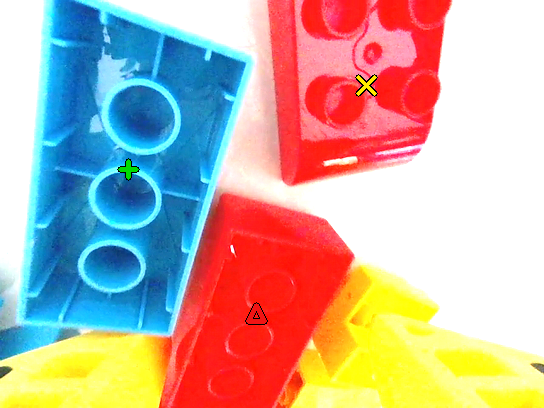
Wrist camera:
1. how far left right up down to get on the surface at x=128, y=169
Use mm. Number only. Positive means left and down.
+28, -50
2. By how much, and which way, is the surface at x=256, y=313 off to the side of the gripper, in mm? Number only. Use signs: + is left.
+4
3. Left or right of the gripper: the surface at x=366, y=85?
right
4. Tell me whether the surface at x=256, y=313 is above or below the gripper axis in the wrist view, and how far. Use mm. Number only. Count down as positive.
-10
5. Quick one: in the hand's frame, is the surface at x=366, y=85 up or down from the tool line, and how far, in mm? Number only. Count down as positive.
-65
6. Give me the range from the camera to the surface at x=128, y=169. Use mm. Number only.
66
